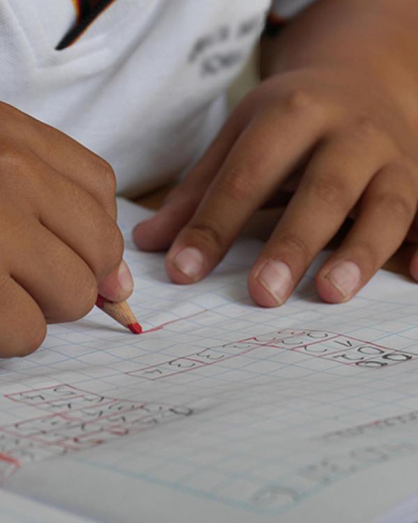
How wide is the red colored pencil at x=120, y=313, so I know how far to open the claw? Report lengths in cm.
0.8
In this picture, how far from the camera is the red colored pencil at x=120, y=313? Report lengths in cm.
50.0
